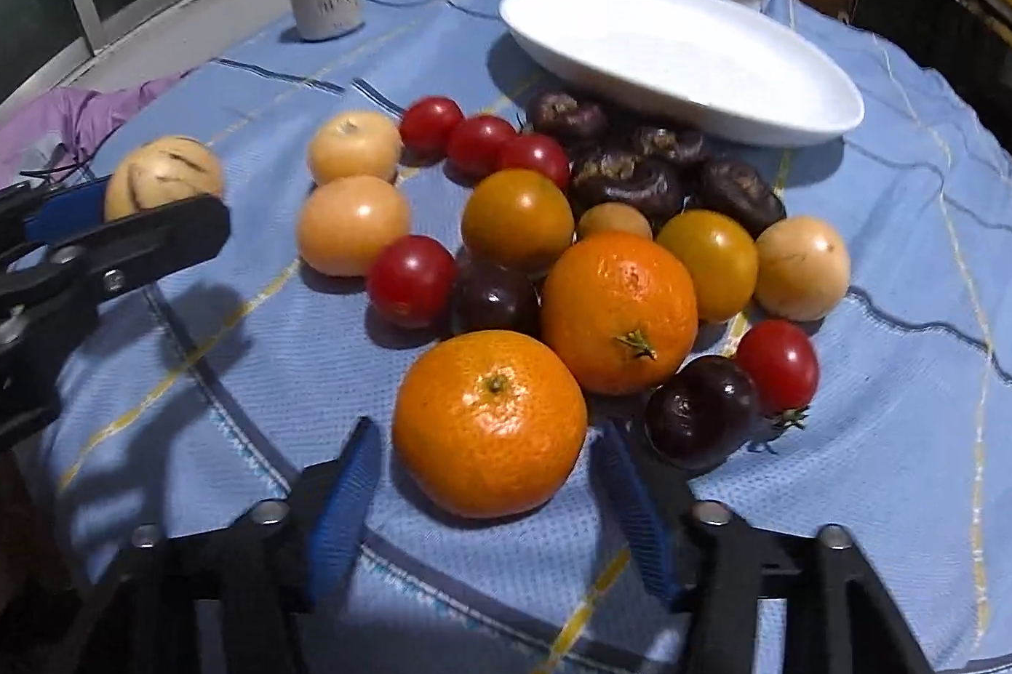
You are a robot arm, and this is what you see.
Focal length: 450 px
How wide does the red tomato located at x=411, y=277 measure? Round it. about 3 centimetres
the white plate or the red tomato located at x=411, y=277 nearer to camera the red tomato
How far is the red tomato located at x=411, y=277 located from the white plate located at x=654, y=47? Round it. about 27 centimetres
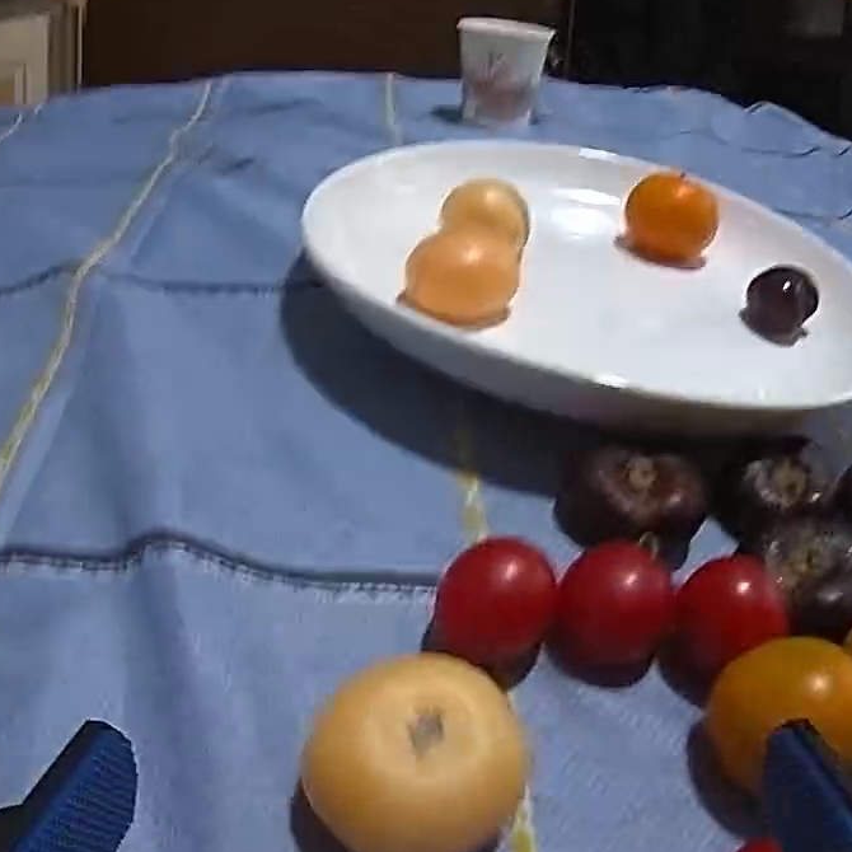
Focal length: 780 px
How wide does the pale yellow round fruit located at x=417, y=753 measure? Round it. about 4 centimetres
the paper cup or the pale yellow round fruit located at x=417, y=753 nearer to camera the pale yellow round fruit
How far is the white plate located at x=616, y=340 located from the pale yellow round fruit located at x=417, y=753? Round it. about 21 centimetres
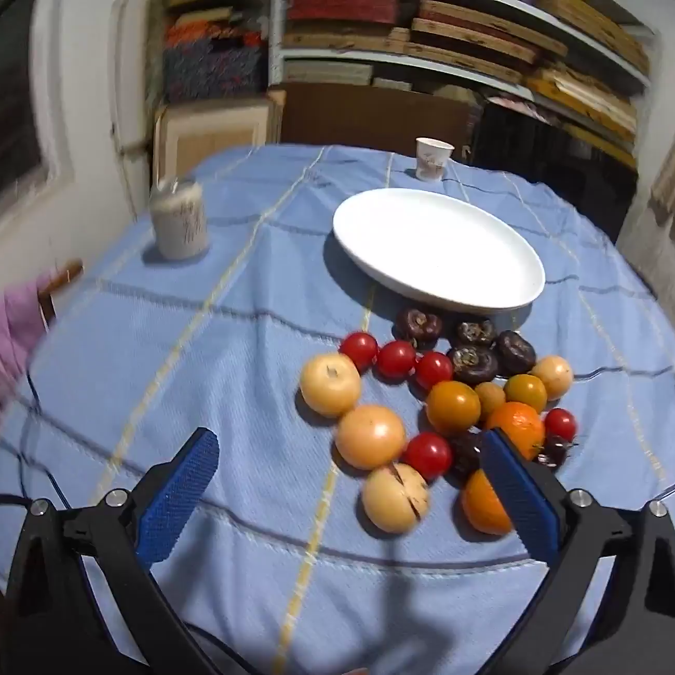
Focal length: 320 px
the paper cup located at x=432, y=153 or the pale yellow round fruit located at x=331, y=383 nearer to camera the pale yellow round fruit
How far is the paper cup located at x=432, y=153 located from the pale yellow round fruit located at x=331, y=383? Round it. about 53 centimetres
